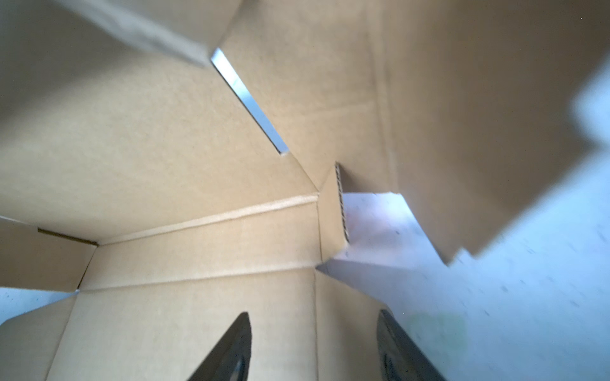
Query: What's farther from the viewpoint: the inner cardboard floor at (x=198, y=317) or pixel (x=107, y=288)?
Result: Pixel (x=107, y=288)
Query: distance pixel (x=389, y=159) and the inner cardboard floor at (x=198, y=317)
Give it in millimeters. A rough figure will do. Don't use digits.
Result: One hundred eighty-one millimetres
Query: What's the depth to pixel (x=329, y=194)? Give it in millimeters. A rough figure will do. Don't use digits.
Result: One hundred forty-five millimetres
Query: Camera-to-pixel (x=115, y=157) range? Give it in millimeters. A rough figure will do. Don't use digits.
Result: One hundred twenty-five millimetres
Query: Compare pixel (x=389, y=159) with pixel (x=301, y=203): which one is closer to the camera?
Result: Pixel (x=389, y=159)
